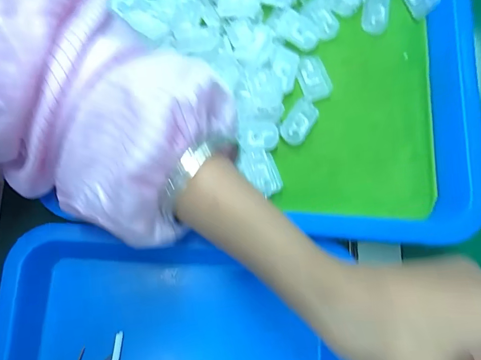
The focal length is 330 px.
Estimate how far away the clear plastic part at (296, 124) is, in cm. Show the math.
Edge pixels: (312, 102), (285, 143)
Actual size ≈ 4.0 cm
Size in pixels = √((312 - 285)² + (143 - 102)²) = 49 px
Depth = focal length · actual size / size in pixels = 330 · 4.0 / 49 = 26.9 cm
